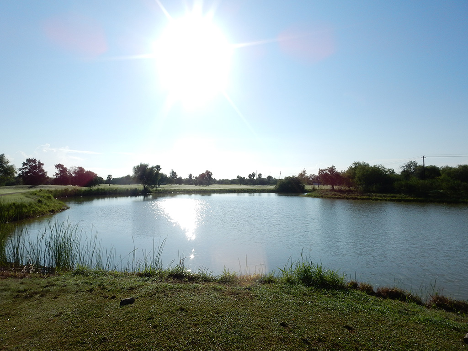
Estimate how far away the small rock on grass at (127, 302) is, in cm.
506.4
